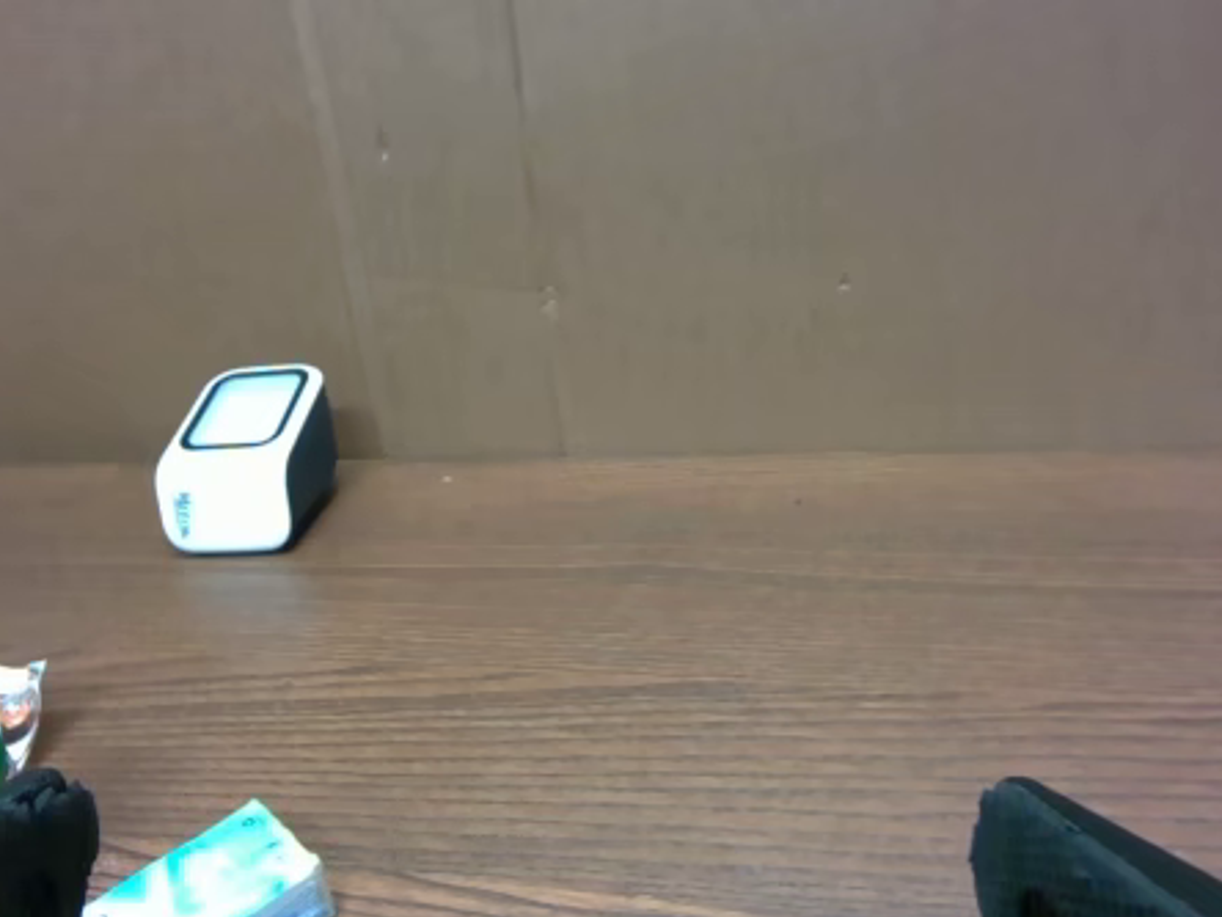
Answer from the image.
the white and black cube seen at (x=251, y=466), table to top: 0.086m
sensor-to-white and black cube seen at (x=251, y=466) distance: 0.550m
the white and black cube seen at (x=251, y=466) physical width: 0.110m
